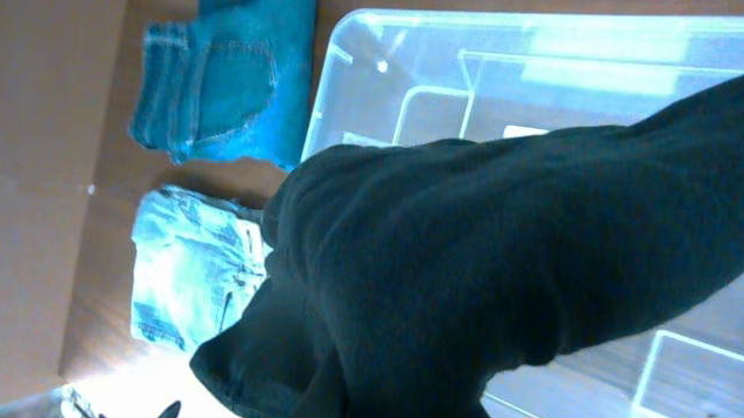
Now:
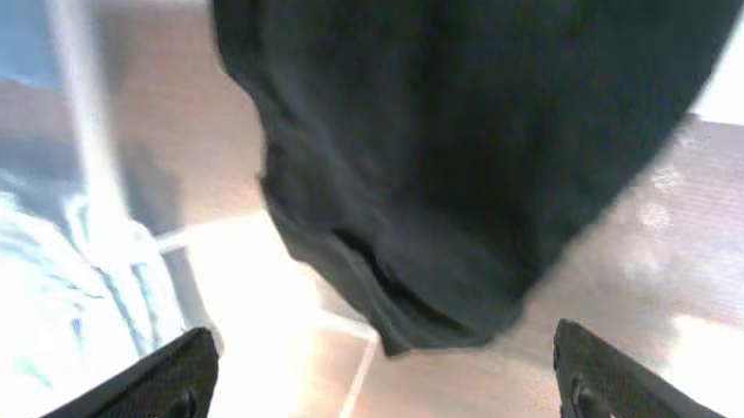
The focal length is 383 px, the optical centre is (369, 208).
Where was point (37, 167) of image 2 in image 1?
[238, 204]
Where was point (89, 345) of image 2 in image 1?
[231, 312]
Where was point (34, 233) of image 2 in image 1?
[241, 232]
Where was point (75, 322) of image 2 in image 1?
[229, 294]
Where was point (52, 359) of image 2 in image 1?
[196, 323]
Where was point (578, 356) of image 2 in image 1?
on the gripper
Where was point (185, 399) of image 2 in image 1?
on the gripper
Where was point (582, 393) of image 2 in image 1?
on the gripper
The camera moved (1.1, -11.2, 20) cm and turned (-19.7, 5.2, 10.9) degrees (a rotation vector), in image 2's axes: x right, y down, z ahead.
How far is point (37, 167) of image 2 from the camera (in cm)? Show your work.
Same point in image 1: (238, 204)
Lens distortion: small
Without the rotation = (238, 204) rotated by (19.7, -5.2, -10.9) degrees = (178, 96)
Disparity in x = 178 - 37 = 141 px
Pixels from centre = 178 - 369 = -191 px
Depth = (focal length * move right - pixels from centre * move ahead) / disparity = (383 * 1.1 - (-191) * 20) / 141 = (421.3 - (-3820)) / 141 = 4241.3 / 141 = 30.1 cm
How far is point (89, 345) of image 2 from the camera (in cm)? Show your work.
Same point in image 1: (231, 312)
Lens distortion: small
Without the rotation = (231, 312) rotated by (19.7, -5.2, -10.9) degrees = (207, 207)
Disparity in y = 207 - 345 = -138 px
Pixels from centre = 207 - 208 = -1 px
Depth = (focal length * move down - pixels from centre * move ahead) / disparity = (383 * (-11.2) - (-1) * 20) / (-138) = (-4289.6 - (-20)) / (-138) = -4269.6 / (-138) = 30.9 cm
